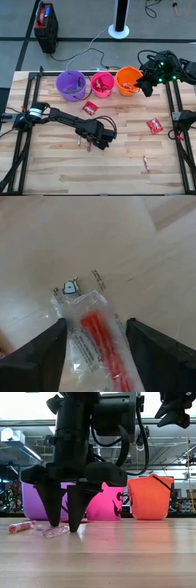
What's the range from the camera to the spot at pixel (145, 277) (centimeters)? Format: JSON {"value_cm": 9.6}
How far apart, point to point, are the spot at pixel (150, 280) and the spot at pixel (33, 311) (centimeters)? Format: JSON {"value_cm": 6.9}
how far away is the spot at pixel (145, 277) from the spot at pixel (66, 222)
In centimeters, please. Format: JSON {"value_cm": 5.0}
Distance of the spot at pixel (150, 280) from the lens (centimeters)? Format: JSON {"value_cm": 9.7}
Tell me how far into the scene the spot at pixel (169, 300) sits, measured from the camera. In centimeters, please. Format: JSON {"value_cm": 10.1}
The spot at pixel (33, 311) is how far from the camera (centimeters)? Format: JSON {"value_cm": 10.3}
